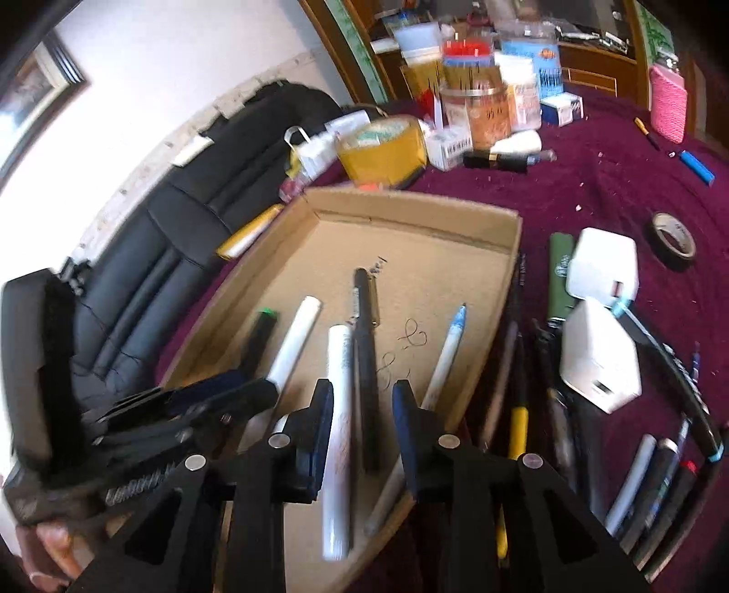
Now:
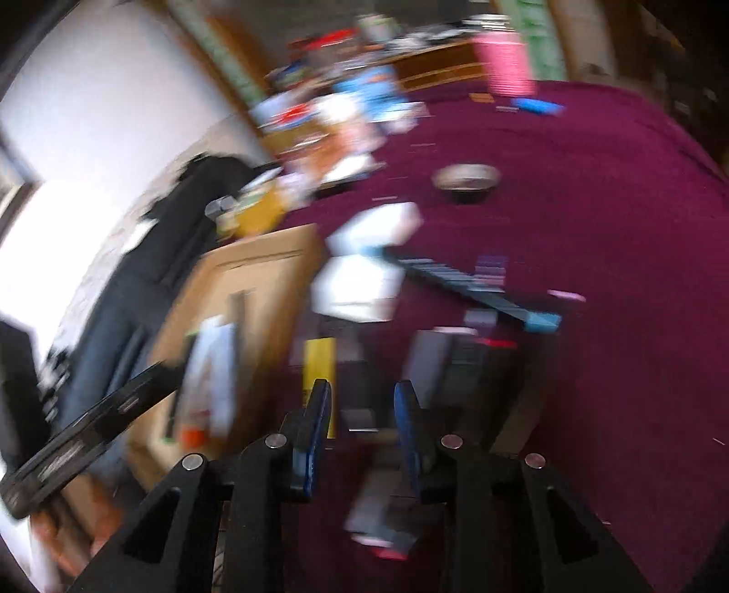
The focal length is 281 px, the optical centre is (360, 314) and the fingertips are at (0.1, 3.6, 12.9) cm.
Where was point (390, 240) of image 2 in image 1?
[629, 293]
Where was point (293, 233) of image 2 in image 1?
[487, 215]
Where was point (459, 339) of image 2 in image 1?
[664, 456]
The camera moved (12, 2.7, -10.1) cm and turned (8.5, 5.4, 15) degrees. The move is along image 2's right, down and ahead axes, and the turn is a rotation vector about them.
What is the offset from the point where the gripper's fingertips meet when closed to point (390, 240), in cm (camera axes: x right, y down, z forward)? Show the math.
Match in image 1: (629, 293)
Lens distortion: too large to triangulate
Estimated depth ≈ 22.9 cm
Right of the camera ≈ 2.5 cm
Down from the camera ≈ -6.2 cm
Offset = (right, down, depth) − fingertips = (2.5, -6.2, 22.9) − (0.1, 3.6, 12.9) = (2.4, -9.8, 10.0) cm
Between the fingers? no
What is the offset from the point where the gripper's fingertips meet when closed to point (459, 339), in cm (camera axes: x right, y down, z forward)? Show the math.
Match in image 1: (664, 456)
Lens distortion: too large to triangulate
Estimated depth ≈ 17.3 cm
Right of the camera ≈ 6.4 cm
Down from the camera ≈ 1.6 cm
Offset = (right, down, depth) − fingertips = (6.4, 1.6, 17.3) − (0.1, 3.6, 12.9) = (6.3, -2.0, 4.4) cm
Between the fingers? no
